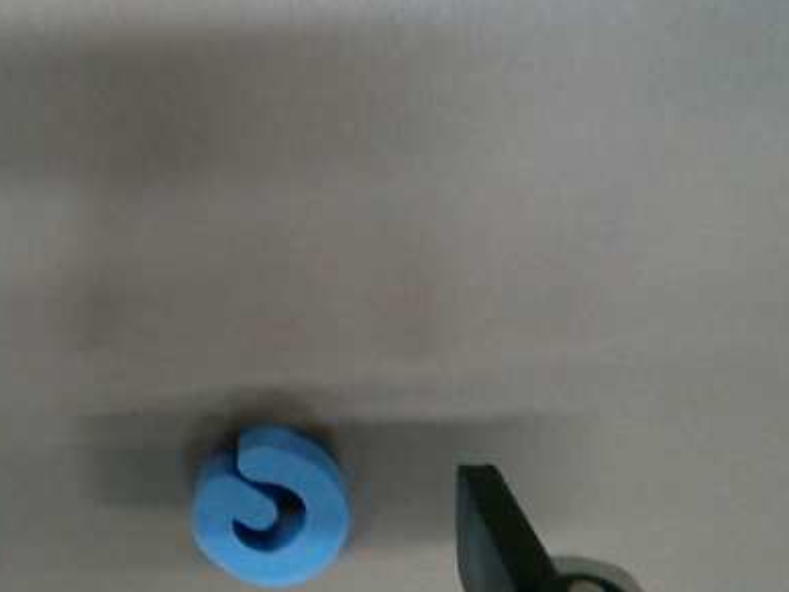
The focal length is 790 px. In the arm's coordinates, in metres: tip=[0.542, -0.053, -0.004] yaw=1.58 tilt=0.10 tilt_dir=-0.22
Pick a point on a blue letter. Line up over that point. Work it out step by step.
Blue letter: at (268, 509)
Where the gripper would land: (226, 478)
Gap right in the picture ≈ 0.009 m
Gap up in the picture ≈ -0.004 m
Picture right, in the arm's axes = (cos(yaw), sin(yaw)) = (cos(1.58), sin(1.58)) = (-0.009, 1.000)
Picture up, in the arm's axes = (-sin(yaw), cos(yaw)) = (-1.000, -0.009)
Move = gap right * picture right + gap up * picture up = 0.009 * (-0.009, 1.000) + (-0.004) * (-1.000, -0.009) = (0.004, 0.009) m
New position = tip + move = (0.542, -0.053) + (0.004, 0.009) = (0.546, -0.044) m
Length of the move = sqrt(0.004^2 + 0.009^2) = 0.010 m
Lined up to begin with (within 0.02 m)? 0.010 < 0.02, so yes
